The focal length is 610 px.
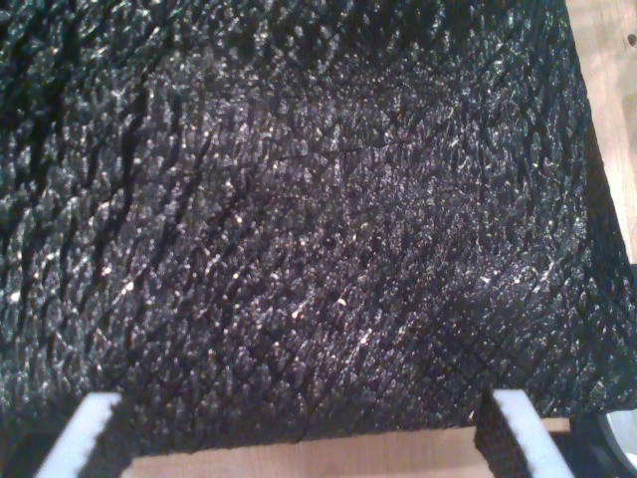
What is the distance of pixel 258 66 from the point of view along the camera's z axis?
247 millimetres

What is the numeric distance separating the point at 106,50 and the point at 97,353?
116 mm

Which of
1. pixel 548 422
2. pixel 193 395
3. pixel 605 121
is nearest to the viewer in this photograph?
pixel 193 395

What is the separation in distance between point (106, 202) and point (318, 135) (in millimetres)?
84

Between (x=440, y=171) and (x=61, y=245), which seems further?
(x=440, y=171)

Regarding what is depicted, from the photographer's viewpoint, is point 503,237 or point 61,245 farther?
point 503,237

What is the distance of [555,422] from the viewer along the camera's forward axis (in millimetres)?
341

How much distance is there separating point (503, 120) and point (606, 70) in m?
0.178

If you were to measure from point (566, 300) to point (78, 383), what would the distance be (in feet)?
0.610

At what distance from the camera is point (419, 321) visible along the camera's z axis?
229mm

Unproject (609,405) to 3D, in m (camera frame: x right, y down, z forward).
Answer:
(0.117, 0.066, 0.248)

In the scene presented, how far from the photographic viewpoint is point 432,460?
1.051 ft

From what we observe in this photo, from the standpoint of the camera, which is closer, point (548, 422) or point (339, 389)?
point (339, 389)

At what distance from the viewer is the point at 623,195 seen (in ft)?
1.246

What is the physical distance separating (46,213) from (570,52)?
248 mm

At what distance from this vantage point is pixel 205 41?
245 millimetres

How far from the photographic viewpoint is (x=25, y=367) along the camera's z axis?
19.7cm

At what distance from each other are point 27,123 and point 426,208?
0.501 ft

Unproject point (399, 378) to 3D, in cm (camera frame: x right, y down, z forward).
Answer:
(2.9, 5.0, 22.4)

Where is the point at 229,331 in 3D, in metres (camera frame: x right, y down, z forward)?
(-0.031, 0.030, 0.211)

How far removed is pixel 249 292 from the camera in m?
0.216

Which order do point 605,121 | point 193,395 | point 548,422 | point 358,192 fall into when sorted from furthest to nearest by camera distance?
point 605,121, point 548,422, point 358,192, point 193,395

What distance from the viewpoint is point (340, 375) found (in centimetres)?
21.8
